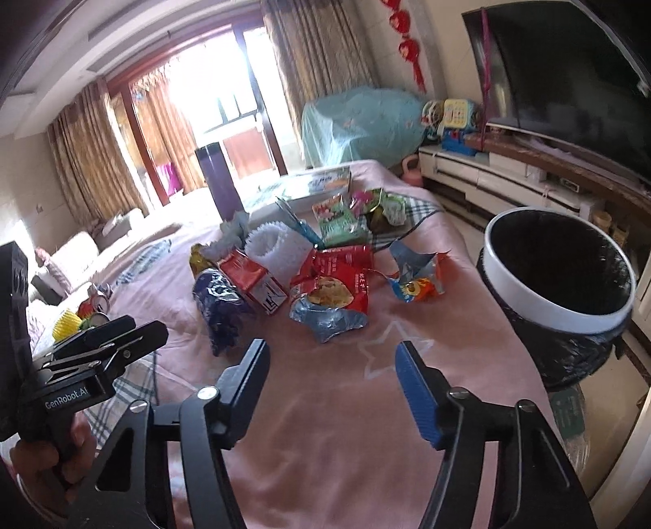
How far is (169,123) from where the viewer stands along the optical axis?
255.0 centimetres

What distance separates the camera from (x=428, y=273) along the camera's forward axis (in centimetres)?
19.5

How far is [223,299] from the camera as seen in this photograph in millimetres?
206

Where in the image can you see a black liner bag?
(562, 281)

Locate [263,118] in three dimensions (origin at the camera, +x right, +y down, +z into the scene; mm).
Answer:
(-678, -1616, 2075)

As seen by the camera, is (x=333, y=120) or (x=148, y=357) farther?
(x=333, y=120)

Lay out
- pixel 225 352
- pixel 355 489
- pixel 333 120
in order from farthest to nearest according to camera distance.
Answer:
pixel 333 120
pixel 225 352
pixel 355 489

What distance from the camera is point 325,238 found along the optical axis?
11.48 inches

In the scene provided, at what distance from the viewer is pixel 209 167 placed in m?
0.47

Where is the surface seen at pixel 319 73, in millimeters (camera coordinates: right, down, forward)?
(-109, -1985, 1807)

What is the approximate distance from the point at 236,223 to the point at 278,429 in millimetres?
268

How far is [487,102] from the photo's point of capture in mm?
870

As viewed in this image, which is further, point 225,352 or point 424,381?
point 225,352

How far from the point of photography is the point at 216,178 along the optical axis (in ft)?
1.61

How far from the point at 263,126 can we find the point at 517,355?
8.828 feet

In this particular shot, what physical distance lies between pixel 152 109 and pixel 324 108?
2.84 m

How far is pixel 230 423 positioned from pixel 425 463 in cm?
12.0

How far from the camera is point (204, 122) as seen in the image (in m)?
2.81
